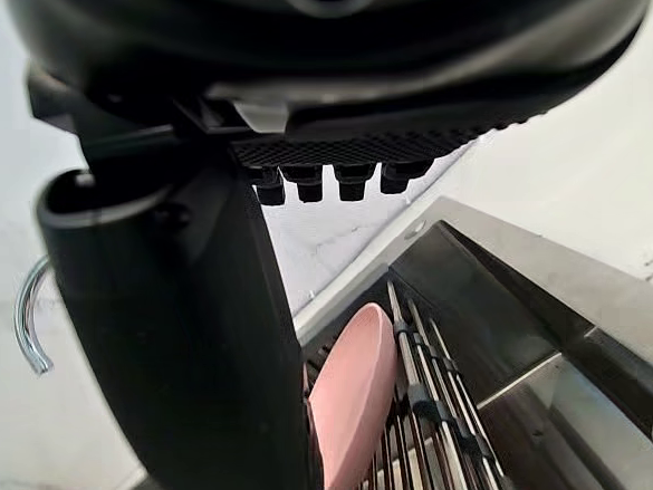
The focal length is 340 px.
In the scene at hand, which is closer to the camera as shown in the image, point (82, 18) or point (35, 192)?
point (82, 18)

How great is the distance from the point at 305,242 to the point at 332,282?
0.248 feet

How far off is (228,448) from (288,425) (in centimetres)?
1.4

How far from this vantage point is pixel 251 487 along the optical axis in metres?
0.06

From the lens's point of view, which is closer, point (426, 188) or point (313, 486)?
point (313, 486)

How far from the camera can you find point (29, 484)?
657 mm

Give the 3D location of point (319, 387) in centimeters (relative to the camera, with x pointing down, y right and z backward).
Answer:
(14.8, -0.8, -34.2)

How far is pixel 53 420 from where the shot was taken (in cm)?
61.2

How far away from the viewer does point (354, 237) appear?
0.52 m

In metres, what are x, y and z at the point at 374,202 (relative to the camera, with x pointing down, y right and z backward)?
(-0.062, 0.070, -0.503)

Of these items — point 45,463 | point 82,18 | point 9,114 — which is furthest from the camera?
point 45,463

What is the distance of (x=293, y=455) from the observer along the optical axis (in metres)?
0.07

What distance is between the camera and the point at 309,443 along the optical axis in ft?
0.26

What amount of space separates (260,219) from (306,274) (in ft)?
1.53

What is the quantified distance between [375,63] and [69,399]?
0.79 meters

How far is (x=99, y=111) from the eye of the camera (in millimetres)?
49

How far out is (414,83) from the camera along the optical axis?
51 mm

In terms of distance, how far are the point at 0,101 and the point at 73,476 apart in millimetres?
687

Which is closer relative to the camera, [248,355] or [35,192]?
[248,355]

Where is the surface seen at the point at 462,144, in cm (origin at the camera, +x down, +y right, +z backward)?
(-2.1, 2.8, -7.1)

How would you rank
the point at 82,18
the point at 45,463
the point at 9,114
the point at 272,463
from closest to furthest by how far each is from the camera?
the point at 82,18 < the point at 272,463 < the point at 9,114 < the point at 45,463

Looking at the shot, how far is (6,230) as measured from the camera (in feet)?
1.62
